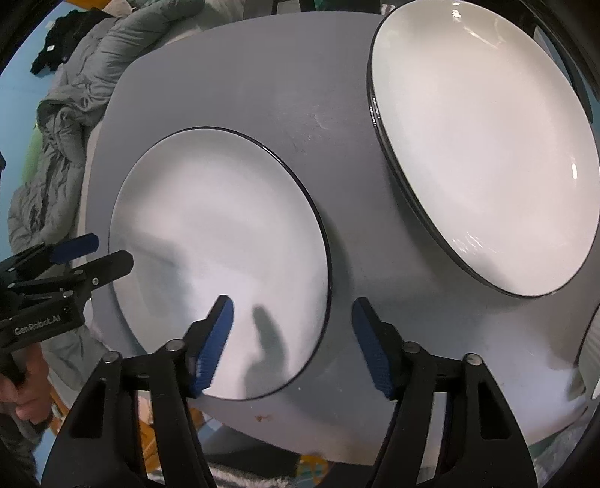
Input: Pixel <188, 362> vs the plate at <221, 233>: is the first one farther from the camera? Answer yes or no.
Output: no
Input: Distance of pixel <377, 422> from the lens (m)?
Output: 0.124 m or so.
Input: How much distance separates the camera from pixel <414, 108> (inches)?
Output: Estimated at 3.5 in.
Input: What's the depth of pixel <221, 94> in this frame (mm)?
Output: Close to 133 mm.
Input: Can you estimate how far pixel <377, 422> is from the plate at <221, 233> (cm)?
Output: It comes to 17.6 cm.
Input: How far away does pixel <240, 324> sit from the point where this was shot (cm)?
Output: Pixel <240, 324> sits about 14.4 cm away.
